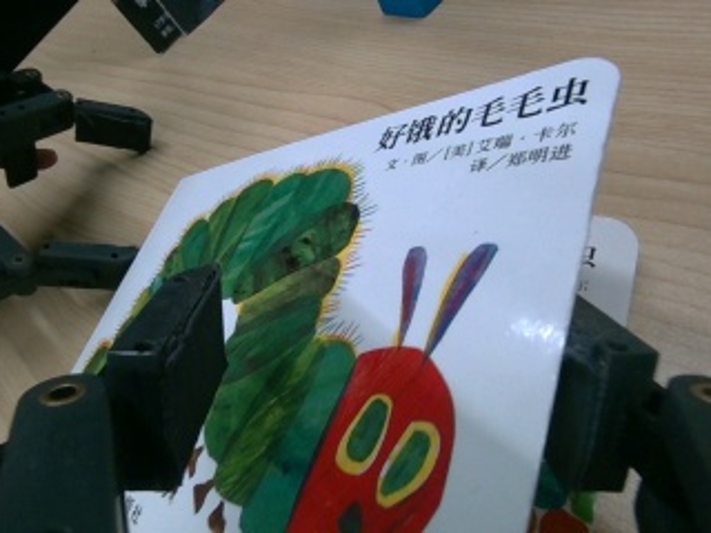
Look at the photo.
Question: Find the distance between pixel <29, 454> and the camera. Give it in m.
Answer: approximately 0.052 metres

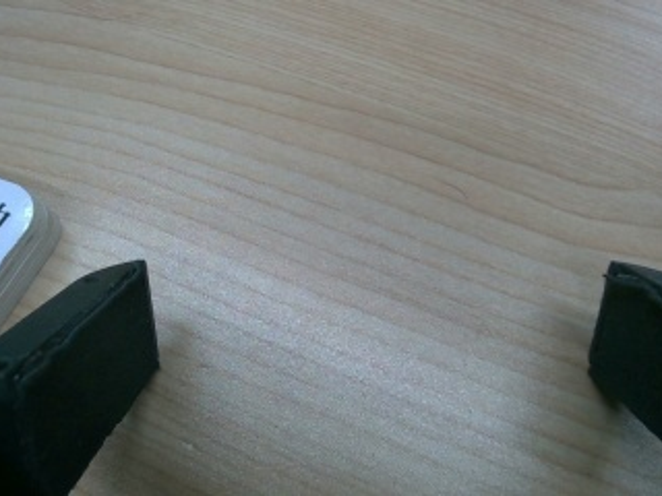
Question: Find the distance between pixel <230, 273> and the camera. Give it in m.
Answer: approximately 0.105 metres

